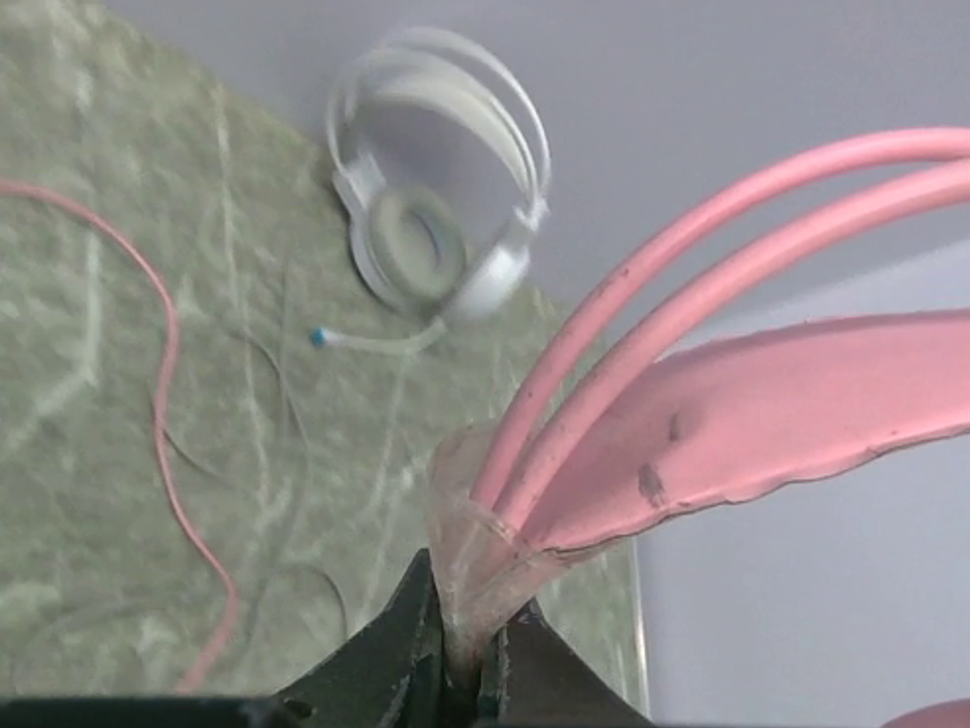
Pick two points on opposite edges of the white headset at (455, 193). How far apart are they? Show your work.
True size: about 17.5 cm
Edge pixels: (334, 185), (545, 200)
Apparent size = sqrt((545 - 334)^2 + (200 - 185)^2) = 212 px
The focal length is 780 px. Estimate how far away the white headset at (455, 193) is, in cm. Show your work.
Distance from the camera = focal length * true size / apparent size = 780 * 17.5 / 212 = 64.4 cm
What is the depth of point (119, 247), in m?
0.49
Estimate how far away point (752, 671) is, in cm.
88.0
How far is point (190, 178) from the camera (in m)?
0.54
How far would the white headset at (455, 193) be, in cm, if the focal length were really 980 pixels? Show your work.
Distance from the camera = focal length * true size / apparent size = 980 * 17.5 / 212 = 80.9 cm
